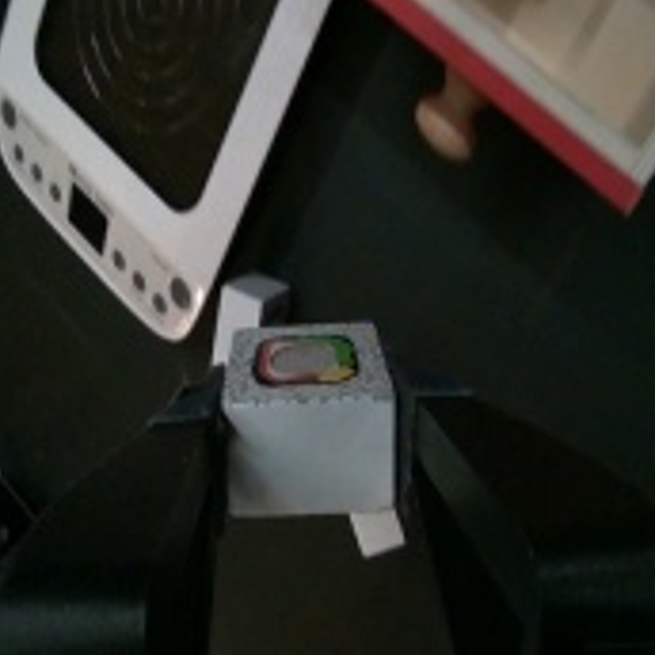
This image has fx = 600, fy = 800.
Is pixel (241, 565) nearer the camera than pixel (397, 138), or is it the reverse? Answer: Depth-wise, of pixel (241, 565) and pixel (397, 138), the nearer is pixel (397, 138).
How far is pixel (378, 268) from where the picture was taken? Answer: From where the picture was taken, pixel (378, 268) is about 11.0 inches away.
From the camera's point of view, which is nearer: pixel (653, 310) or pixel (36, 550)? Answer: Checking pixel (653, 310) against pixel (36, 550), the one with less depth is pixel (36, 550).
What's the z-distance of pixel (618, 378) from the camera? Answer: Pixel (618, 378) is at a depth of 9.7 inches.
